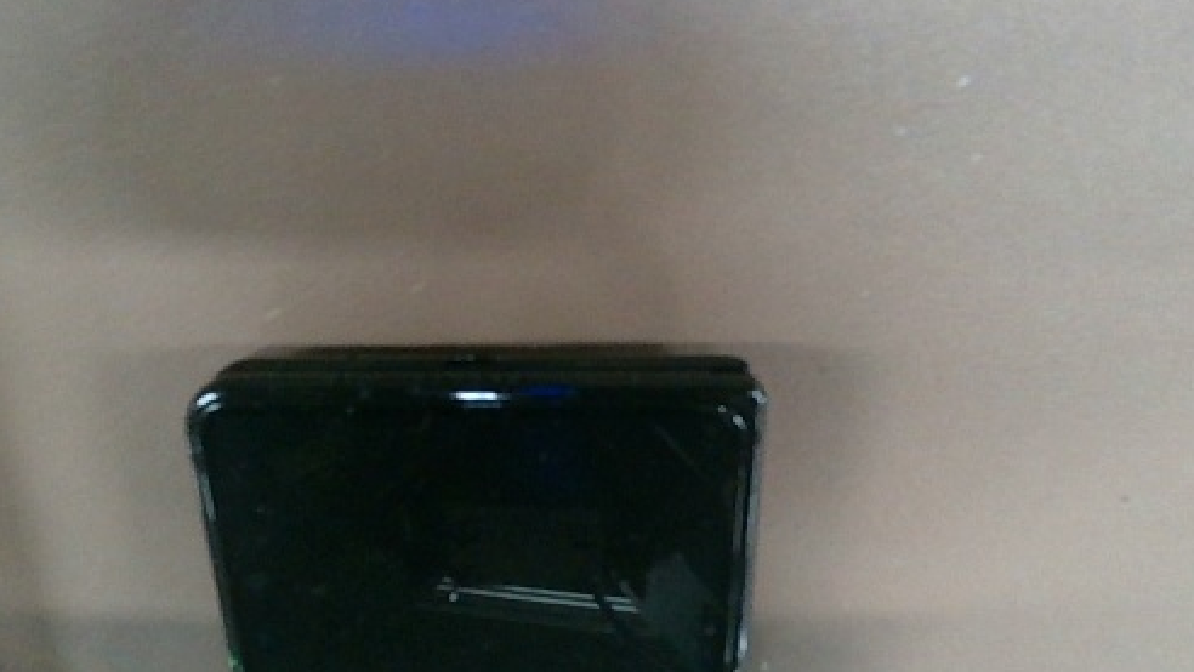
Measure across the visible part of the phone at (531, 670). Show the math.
Real size: about 7.1 cm
Edges: (236, 670), (738, 670)
Apparent size = 738 - 236 = 502 px
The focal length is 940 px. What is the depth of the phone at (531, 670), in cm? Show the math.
Depth = focal length * real size / apparent size = 940 * 7.1 / 502 = 13.3 cm
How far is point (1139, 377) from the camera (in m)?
0.132
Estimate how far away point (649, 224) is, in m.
0.122
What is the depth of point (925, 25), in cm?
11.2
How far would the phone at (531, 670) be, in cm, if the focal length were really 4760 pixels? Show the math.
Depth = focal length * real size / apparent size = 4760 * 7.1 / 502 = 67.3 cm
